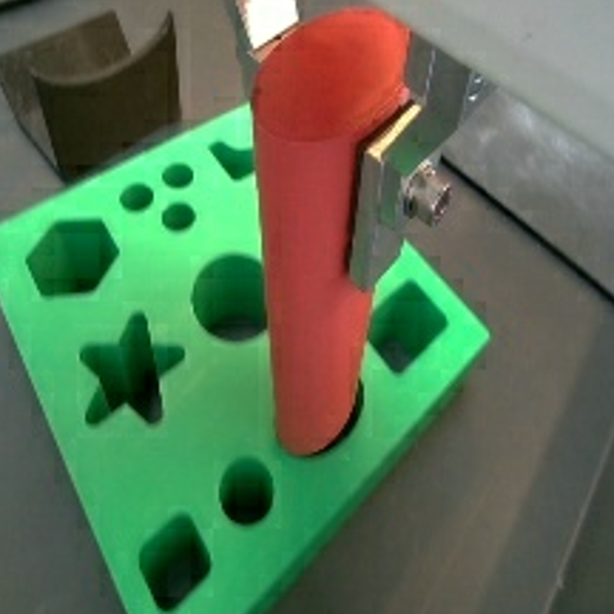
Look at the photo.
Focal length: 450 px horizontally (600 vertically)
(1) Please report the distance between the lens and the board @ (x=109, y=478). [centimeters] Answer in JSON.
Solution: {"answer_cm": 20.9}
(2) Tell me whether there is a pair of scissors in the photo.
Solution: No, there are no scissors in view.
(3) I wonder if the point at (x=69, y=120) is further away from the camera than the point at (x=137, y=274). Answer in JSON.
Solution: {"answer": true}
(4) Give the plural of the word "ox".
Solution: Oxen
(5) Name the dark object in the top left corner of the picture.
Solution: A dark, curved bracket-like piece
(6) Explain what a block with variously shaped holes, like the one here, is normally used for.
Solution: It is normally used for fitting pieces into the holes that match their shapes.
